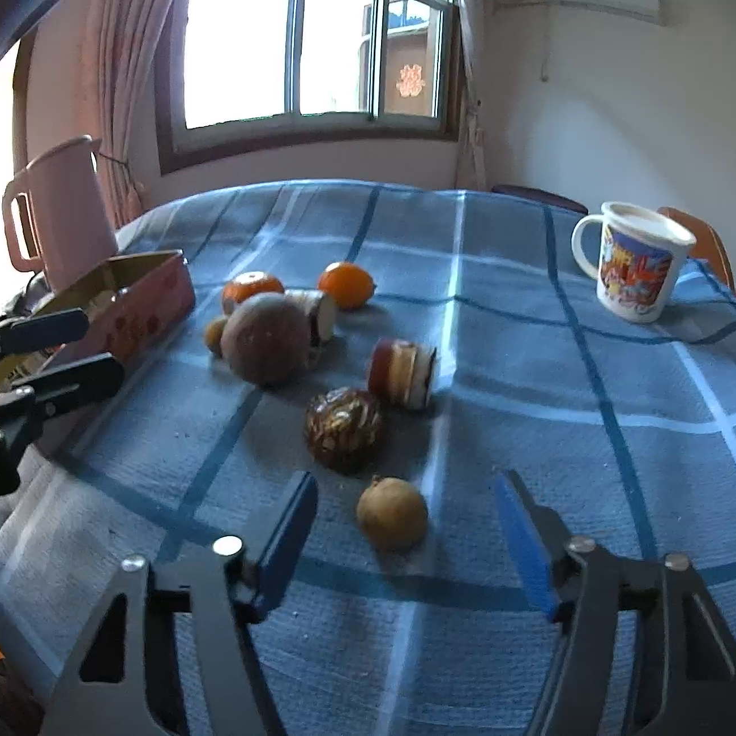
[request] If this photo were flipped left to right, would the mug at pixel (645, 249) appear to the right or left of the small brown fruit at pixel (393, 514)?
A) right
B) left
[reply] B
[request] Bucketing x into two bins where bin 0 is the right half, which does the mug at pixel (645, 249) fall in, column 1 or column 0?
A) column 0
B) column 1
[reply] A
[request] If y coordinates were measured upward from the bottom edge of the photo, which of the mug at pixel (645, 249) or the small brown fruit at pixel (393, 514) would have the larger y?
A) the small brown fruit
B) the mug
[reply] B
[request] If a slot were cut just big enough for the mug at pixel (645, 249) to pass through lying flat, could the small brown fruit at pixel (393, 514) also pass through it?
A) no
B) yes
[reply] B
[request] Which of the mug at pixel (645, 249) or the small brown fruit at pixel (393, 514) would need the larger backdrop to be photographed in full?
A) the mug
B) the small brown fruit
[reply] A
